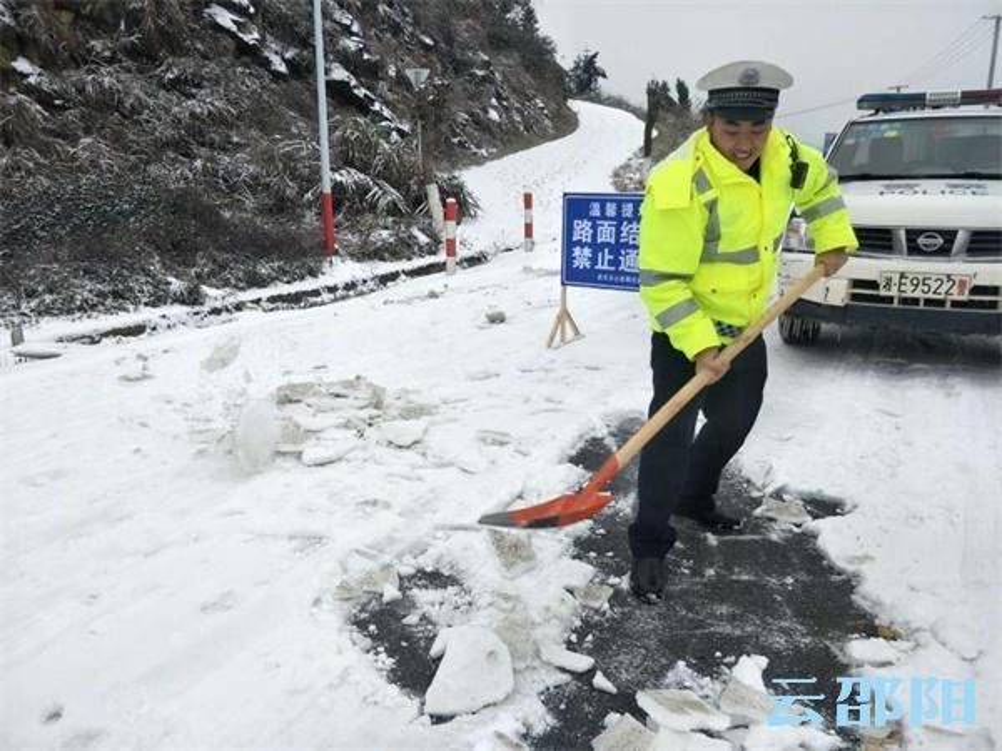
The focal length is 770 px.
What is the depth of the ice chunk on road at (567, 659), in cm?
255.7
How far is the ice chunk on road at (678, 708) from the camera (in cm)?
232.2
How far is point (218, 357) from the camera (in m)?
5.488
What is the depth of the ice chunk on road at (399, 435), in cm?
432.0
